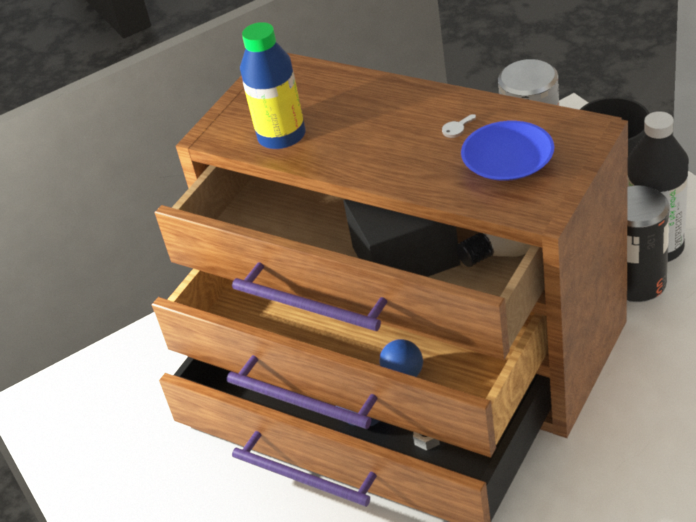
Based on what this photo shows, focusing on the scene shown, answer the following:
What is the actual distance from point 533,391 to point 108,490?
1.500 ft

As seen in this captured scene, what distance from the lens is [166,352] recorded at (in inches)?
57.49

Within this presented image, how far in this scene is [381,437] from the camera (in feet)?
4.265

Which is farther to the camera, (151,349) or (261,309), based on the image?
(151,349)

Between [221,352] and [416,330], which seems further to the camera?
[221,352]

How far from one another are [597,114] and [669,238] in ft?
0.871

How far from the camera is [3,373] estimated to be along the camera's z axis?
1889 mm

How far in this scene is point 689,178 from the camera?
1.545 m

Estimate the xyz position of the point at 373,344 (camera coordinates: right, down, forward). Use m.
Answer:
(0.026, 0.085, 1.276)

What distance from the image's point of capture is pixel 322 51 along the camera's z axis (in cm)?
188.3

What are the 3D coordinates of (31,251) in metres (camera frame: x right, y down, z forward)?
(-0.452, -0.013, 1.797)

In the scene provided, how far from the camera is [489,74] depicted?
2934 mm

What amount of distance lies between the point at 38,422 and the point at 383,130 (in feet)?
1.704

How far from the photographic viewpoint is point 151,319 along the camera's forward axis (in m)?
1.505

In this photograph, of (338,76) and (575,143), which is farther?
(338,76)

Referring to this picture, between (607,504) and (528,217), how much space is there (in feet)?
1.003

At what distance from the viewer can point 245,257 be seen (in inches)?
47.70
